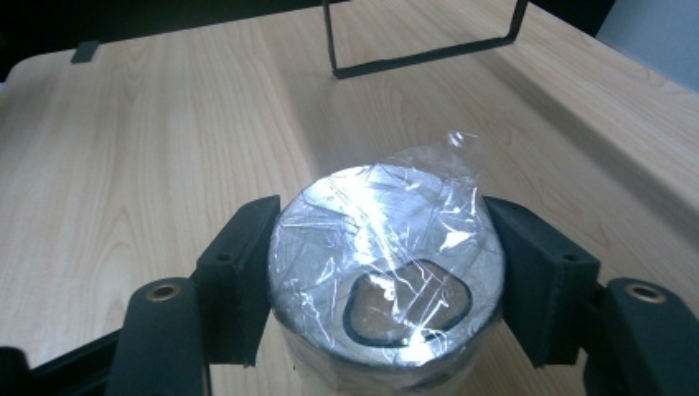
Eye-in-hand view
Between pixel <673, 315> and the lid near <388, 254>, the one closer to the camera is pixel <673, 315>.
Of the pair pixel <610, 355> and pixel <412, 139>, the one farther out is pixel <412, 139>.
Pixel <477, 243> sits 9.3 cm from the camera.
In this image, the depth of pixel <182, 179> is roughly 31.1 cm.
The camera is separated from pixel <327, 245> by 9.3 cm.
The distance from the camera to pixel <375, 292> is 8.4 cm.
